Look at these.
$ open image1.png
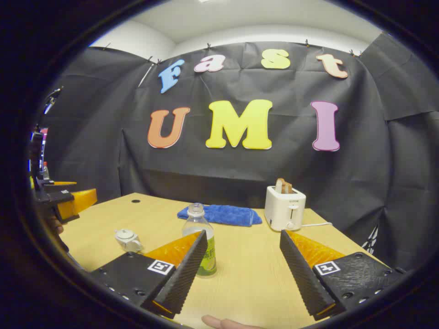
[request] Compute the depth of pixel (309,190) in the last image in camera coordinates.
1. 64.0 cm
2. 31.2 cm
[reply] 1
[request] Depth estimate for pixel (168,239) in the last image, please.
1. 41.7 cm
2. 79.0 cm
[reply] 1
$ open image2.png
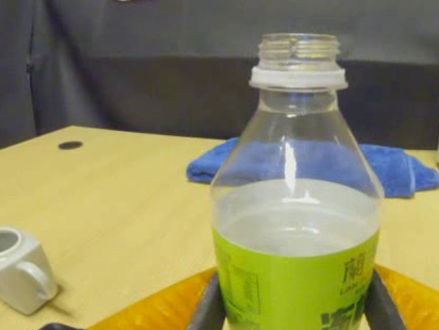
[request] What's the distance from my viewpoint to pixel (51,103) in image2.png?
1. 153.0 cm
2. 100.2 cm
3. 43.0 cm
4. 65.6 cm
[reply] 2
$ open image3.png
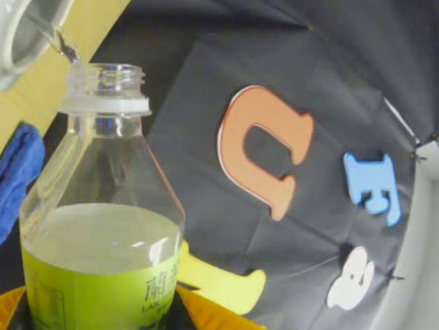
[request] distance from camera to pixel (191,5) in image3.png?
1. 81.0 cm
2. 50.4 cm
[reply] 1
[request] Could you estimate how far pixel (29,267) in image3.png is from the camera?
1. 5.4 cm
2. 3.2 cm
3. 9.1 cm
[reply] 3
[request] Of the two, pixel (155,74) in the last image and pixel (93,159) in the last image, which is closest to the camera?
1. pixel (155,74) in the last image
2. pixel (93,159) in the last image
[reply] 2
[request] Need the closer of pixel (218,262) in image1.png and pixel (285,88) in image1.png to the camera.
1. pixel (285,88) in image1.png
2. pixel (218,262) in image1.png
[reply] 2
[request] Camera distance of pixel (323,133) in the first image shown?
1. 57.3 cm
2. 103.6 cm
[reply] 1
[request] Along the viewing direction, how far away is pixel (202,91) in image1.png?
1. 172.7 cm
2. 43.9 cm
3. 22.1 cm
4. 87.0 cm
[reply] 4
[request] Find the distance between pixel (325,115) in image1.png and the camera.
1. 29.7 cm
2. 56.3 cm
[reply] 2
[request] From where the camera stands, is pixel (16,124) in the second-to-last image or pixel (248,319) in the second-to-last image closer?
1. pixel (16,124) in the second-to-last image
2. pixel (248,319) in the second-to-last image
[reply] 2
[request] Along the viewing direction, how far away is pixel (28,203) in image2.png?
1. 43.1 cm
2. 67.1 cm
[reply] 1
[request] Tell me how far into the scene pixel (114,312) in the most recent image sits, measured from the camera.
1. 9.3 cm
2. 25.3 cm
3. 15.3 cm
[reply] 1
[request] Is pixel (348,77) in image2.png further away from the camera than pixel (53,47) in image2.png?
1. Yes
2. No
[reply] 2
